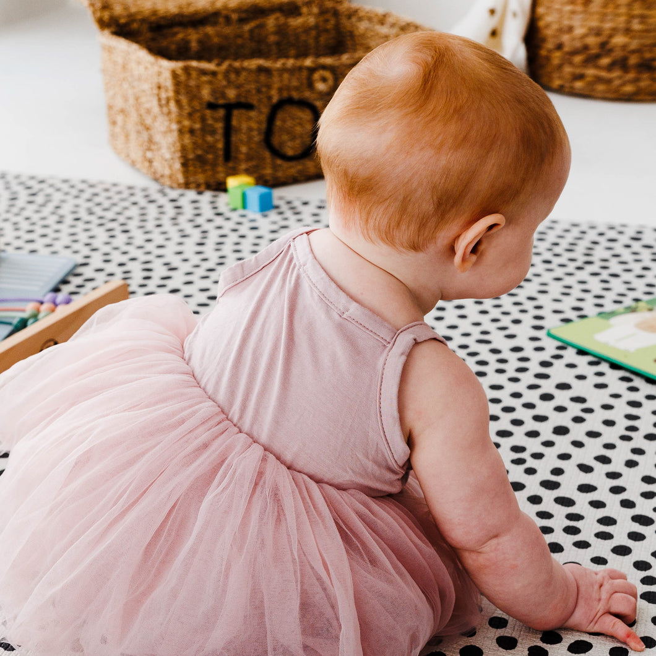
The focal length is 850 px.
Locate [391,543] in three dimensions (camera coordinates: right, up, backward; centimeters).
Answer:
(5, -16, -65)

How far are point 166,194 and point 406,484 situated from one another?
1.21 metres

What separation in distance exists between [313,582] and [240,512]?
7 cm

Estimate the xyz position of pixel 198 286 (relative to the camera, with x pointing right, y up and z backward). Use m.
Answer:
(-0.21, 0.07, -1.39)

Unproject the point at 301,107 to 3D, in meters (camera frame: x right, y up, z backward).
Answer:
(-0.06, 0.46, -1.79)

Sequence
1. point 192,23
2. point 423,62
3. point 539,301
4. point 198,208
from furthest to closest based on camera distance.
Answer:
point 192,23 → point 198,208 → point 539,301 → point 423,62

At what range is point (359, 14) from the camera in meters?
2.19

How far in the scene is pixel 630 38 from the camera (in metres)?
2.46

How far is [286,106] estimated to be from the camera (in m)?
1.77

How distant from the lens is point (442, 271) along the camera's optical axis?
0.65m

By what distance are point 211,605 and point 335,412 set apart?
16 centimetres

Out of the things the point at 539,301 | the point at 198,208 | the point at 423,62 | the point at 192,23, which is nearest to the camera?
the point at 423,62

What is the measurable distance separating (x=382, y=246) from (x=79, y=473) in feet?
0.94

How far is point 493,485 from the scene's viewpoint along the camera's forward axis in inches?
24.8

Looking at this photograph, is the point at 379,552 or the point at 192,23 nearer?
the point at 379,552

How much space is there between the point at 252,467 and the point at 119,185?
1.35 meters

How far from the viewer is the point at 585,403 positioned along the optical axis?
1.07 meters

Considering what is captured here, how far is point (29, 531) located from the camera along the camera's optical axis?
0.63m

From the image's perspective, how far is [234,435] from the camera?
0.66 meters

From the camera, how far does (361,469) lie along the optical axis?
646mm

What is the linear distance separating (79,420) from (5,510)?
9 centimetres

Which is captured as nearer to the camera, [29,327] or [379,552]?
[379,552]
